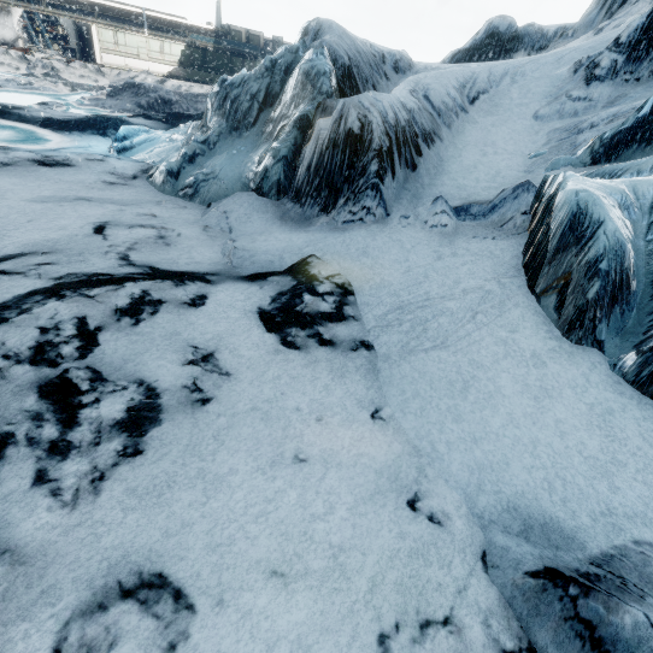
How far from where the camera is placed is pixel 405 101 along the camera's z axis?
381 inches

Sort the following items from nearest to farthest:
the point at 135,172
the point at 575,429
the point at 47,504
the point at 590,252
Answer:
the point at 47,504 < the point at 575,429 < the point at 590,252 < the point at 135,172

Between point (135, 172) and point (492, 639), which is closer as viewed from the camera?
point (492, 639)

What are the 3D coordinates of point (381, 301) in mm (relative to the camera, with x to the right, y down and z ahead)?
(959, -414, 6661)

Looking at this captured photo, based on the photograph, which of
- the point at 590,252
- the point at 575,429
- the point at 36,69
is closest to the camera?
the point at 575,429

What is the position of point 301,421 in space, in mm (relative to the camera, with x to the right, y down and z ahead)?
(-291, 1149, 4619)

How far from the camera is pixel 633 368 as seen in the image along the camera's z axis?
4610 millimetres

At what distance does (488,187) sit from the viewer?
28.8 feet

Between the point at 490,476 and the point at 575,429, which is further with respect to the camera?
the point at 575,429

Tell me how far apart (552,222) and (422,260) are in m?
2.26

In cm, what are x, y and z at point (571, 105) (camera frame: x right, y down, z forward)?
(667, -598, 1045)

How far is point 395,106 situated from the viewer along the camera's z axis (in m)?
9.06

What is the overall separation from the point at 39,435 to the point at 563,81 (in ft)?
48.5

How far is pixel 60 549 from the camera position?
3.06m

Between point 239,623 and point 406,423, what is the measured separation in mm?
2705

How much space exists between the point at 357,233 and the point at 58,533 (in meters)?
6.90

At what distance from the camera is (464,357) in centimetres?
543

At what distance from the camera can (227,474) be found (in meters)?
3.91

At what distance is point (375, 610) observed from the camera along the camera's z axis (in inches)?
118

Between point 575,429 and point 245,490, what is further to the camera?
point 575,429

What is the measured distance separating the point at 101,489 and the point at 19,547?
2.11 feet

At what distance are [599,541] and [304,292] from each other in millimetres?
5095

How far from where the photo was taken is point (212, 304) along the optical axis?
20.5ft
